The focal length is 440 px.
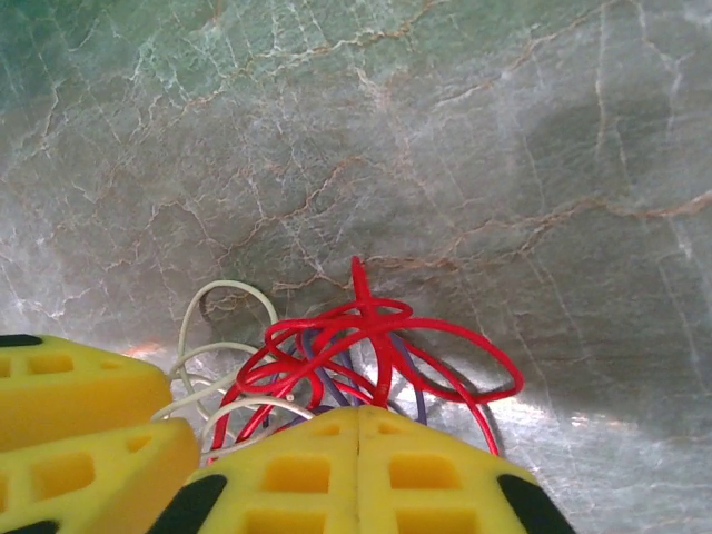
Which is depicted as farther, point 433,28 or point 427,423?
point 427,423

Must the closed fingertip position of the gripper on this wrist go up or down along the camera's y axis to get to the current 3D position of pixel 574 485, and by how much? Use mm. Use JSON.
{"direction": "down", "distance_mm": 17}

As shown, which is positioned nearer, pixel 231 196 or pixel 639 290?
pixel 639 290

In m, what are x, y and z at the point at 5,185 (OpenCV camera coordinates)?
(-0.146, -0.032, 0.177)

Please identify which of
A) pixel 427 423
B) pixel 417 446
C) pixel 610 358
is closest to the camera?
pixel 417 446

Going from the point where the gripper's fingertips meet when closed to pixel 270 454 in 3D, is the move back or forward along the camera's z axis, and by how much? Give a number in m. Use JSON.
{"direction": "back", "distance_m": 0.023}

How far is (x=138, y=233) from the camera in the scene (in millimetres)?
148

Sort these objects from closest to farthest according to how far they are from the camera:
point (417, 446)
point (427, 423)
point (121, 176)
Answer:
point (417, 446)
point (427, 423)
point (121, 176)

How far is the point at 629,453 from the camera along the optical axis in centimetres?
9.5

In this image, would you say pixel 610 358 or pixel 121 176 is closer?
pixel 610 358

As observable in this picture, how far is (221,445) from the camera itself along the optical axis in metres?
0.142

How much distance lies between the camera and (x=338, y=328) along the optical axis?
113mm

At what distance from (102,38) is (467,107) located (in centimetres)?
11.9

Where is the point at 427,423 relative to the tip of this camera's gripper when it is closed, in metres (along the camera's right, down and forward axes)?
(0.017, 0.007, 0.022)

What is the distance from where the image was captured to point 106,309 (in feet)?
0.543

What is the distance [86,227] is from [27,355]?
6.3 cm

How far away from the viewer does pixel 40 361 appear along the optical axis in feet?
0.373

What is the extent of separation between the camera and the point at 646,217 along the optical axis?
0.277 feet

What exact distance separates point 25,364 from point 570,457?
0.136 metres

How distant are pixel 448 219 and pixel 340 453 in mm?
57

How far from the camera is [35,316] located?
18.9 centimetres

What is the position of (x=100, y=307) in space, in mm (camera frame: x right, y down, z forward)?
(-100, 17, 166)

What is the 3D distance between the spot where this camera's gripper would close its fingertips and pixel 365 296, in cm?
3.3

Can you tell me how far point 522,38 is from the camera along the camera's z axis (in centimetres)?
8.7

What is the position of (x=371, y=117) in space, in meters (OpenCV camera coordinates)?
(0.003, -0.035, 0.104)

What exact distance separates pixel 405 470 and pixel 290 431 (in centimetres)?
2.1

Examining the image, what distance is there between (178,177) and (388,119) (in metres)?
0.071
